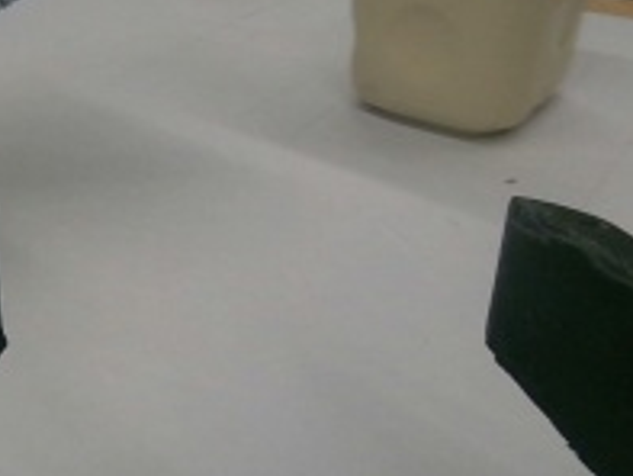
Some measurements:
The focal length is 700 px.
> How far back from the lens is pixel (245,268)? Roughly is fine.
24cm
> depth of pixel (467,136)
Roughly is fine.
32cm
> Need depth of pixel (374,435) from the camera. Roughly is fine.
19cm
> How far is pixel (393,4) from me, looking through this camera? Roughly is fine.
29cm
> I'd like the distance from the camera to pixel (171,184). Roughly is fine.
28cm
